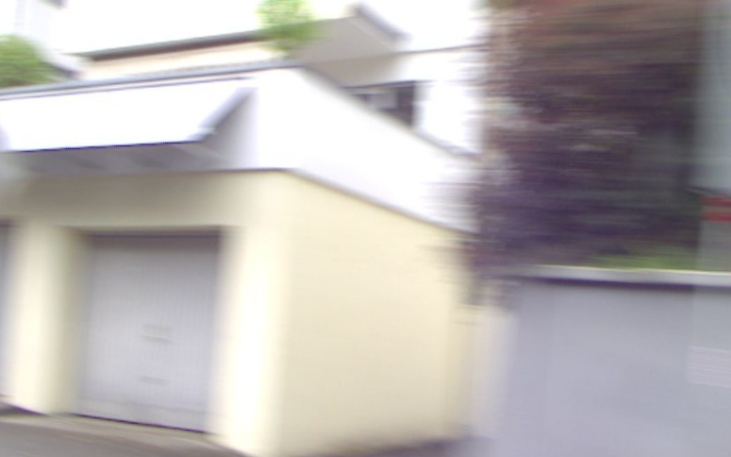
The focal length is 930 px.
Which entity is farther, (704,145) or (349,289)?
(349,289)

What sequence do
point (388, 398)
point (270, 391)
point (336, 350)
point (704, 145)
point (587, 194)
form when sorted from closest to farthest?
1. point (587, 194)
2. point (704, 145)
3. point (270, 391)
4. point (336, 350)
5. point (388, 398)

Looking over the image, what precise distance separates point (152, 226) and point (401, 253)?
2.76 meters

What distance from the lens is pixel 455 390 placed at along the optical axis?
11.9 metres

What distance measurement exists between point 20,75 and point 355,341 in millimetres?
5850

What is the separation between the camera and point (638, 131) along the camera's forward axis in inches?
217

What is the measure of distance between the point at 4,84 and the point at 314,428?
245 inches

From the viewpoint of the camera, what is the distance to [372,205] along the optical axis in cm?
1022

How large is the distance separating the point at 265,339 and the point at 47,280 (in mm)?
3099

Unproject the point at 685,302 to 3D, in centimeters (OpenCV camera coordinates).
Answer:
(160, 35, 452)

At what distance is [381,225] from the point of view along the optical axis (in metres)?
10.4

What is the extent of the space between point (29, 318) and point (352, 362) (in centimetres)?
368

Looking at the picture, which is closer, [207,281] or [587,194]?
[587,194]

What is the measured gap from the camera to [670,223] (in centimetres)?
560

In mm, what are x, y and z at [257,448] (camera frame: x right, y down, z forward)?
(-1007, 1993, 8711)

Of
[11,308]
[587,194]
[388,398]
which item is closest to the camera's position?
[587,194]

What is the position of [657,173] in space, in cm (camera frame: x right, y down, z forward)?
(184, -33, 579)

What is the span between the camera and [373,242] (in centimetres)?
1026

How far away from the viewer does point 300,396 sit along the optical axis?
29.9 feet

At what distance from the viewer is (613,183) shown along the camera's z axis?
5333 mm

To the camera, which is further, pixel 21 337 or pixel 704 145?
pixel 21 337

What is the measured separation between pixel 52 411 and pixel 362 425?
3424mm

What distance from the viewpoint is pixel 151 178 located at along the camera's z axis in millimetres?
9944
